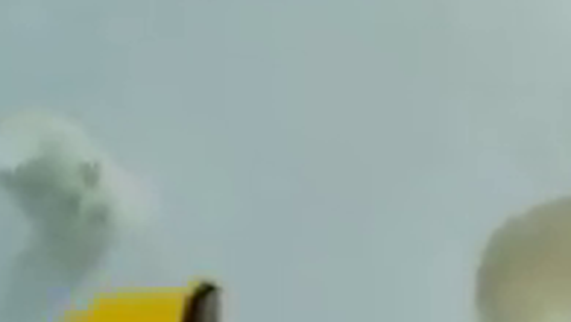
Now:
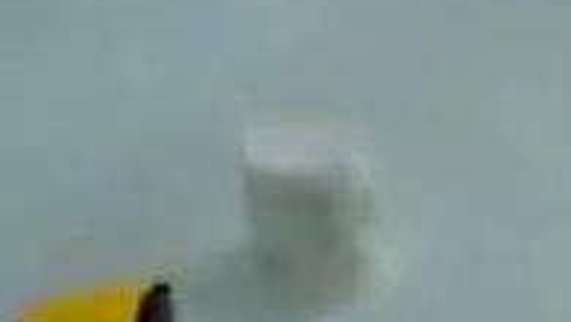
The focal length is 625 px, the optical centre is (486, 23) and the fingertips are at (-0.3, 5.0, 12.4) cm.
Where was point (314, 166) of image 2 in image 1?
[32, 154]
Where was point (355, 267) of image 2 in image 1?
[103, 222]
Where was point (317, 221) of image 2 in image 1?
[58, 196]
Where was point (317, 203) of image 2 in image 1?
[47, 183]
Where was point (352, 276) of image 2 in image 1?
[104, 229]
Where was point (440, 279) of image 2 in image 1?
[192, 207]
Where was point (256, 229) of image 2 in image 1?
[36, 219]
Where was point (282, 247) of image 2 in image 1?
[57, 225]
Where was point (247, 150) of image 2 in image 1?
out of view
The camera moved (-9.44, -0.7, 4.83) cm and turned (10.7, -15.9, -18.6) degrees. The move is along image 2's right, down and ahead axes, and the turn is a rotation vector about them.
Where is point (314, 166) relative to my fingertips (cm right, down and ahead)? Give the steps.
In image 1: (32, 154)
Lens distortion: too large to triangulate
Depth by eye ~ 23.3 cm
Right of the camera ~ -6.7 cm
Down from the camera ~ 5.6 cm
Offset = (right, down, depth) - fingertips = (-6.7, 5.6, 23.3) - (-0.3, 5.0, 12.4) = (-6.4, 0.6, 10.9) cm
Is that point where the fingertips would close? no
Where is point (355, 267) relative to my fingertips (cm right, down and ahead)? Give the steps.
In image 1: (103, 222)
Lens distortion: too large to triangulate
Depth by eye ~ 26.7 cm
Right of the camera ~ -6.0 cm
Down from the camera ~ 11.2 cm
Offset = (right, down, depth) - fingertips = (-6.0, 11.2, 26.7) - (-0.3, 5.0, 12.4) = (-5.7, 6.2, 14.3) cm
Is that point where the fingertips would close? no
